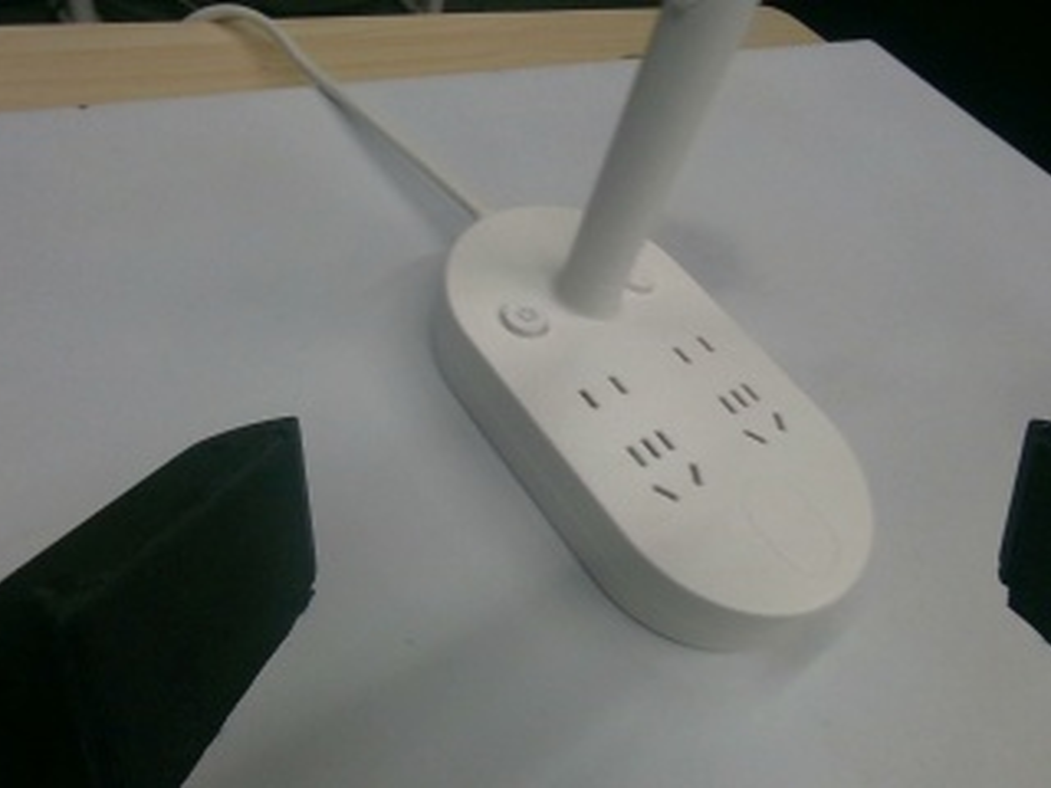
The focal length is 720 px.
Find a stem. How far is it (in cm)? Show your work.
Position in the image: (642, 162)
Edge pixels: (616, 131), (681, 163)
Size in the image = √((681 − 616)² + (163 − 131)²) = 72 px
Real size ≈ 2.0 cm
Depth = focal length × real size / size in the image = 720 × 2.0 / 72 = 20.0 cm
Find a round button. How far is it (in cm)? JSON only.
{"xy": [527, 316], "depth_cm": 23.4}
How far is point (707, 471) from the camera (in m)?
0.222
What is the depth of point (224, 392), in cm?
22.1
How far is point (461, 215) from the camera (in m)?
0.305
